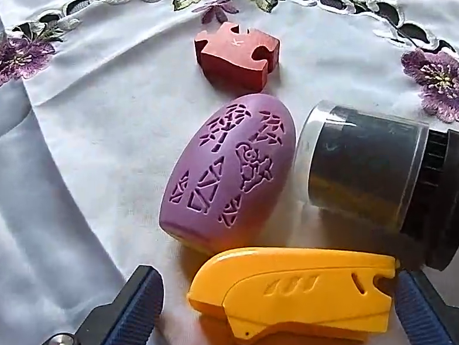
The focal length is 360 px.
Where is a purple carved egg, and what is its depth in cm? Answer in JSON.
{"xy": [227, 172], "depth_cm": 12.8}
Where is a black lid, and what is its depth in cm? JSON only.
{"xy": [456, 196], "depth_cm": 10.4}
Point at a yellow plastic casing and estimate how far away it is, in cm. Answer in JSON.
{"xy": [298, 301], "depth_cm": 10.5}
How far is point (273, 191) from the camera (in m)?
0.13
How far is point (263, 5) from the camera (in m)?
0.23
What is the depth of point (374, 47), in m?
0.21
